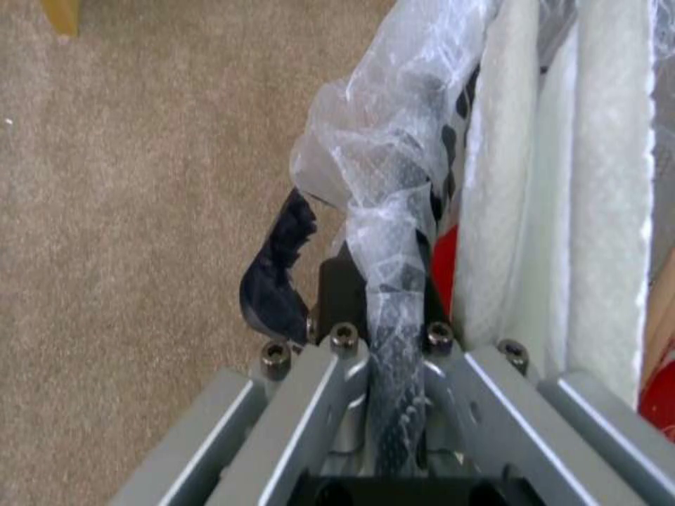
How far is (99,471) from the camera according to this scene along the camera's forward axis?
1.105 feet

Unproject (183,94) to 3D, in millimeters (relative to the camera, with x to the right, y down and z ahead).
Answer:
(-206, -162, 458)

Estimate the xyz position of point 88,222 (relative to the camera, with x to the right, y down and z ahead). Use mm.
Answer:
(-285, -29, 392)

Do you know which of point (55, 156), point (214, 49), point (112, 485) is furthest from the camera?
point (214, 49)

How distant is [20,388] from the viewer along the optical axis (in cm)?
33.9

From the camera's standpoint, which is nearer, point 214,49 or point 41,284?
point 41,284

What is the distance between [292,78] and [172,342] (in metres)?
0.313

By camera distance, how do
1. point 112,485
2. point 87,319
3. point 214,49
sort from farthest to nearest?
1. point 214,49
2. point 87,319
3. point 112,485

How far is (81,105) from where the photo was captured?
1.402 ft

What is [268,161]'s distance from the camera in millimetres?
456

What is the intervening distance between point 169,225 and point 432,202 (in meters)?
0.372

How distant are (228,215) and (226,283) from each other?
6.6 centimetres

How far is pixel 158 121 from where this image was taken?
44.1 centimetres

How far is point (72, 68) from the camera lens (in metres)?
0.438

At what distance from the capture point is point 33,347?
350mm

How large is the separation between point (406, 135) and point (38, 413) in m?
0.415

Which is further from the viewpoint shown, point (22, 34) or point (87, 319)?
point (22, 34)

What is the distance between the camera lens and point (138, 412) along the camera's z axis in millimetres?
355

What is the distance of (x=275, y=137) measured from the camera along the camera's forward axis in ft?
1.533

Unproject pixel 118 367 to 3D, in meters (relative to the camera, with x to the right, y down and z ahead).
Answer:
(-0.231, 0.088, 0.361)

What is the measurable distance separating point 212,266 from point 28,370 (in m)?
0.193

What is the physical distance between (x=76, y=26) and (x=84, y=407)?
1.214ft
